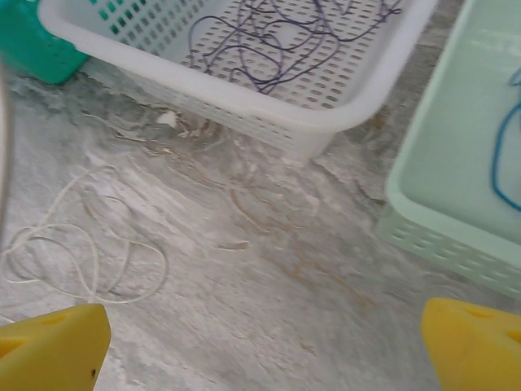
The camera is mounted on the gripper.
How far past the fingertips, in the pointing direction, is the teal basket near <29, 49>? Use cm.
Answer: roughly 25.2 centimeters
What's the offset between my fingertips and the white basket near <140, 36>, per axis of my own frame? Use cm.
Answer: left by 11.4 centimeters / up by 8.1 centimeters / forward by 26.4 centimeters
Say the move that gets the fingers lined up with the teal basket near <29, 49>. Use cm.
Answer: left by 21.4 centimeters / up by 7.0 centimeters
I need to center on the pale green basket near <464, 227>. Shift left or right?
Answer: right
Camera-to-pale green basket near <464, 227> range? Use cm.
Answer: roughly 15.6 centimeters
